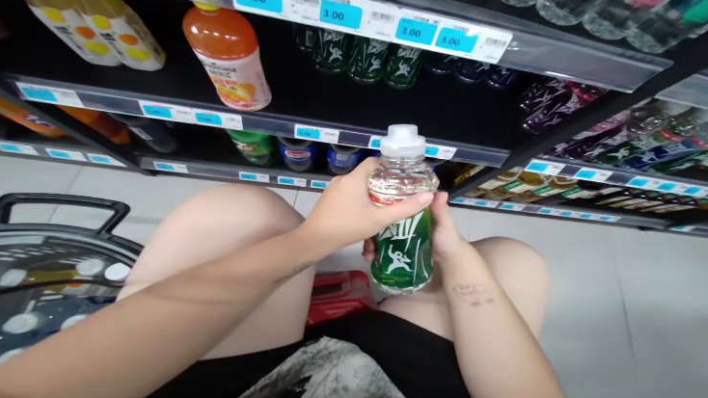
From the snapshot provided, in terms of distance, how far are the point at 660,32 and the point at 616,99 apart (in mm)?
97

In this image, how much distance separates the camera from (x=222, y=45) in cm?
40.6

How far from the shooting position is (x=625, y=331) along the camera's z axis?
3.191 ft

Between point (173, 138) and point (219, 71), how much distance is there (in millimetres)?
449

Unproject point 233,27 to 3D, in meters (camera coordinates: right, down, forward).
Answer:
(-0.146, -0.280, 0.392)

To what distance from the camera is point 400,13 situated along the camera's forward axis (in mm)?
288

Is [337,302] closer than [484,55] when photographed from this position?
No

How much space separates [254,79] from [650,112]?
2.064 feet

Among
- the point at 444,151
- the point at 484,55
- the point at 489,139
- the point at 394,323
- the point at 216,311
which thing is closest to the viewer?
the point at 216,311

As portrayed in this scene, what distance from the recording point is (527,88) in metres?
0.600

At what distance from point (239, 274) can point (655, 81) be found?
20.39 inches

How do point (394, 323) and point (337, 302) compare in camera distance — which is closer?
point (394, 323)

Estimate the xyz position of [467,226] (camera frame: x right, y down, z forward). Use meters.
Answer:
(0.393, 0.126, 1.014)

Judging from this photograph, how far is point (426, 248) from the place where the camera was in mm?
318

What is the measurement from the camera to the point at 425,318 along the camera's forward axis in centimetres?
37.5

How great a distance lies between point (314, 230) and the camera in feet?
0.899

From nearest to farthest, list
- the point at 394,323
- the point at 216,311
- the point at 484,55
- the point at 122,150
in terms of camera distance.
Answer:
the point at 216,311, the point at 484,55, the point at 394,323, the point at 122,150

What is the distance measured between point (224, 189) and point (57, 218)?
0.937m

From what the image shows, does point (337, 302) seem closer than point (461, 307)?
No

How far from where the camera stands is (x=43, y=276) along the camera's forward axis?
2.338ft

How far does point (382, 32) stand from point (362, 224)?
257 millimetres

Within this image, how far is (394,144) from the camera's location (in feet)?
0.847

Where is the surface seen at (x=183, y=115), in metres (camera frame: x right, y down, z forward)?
(-0.286, -0.190, 0.562)
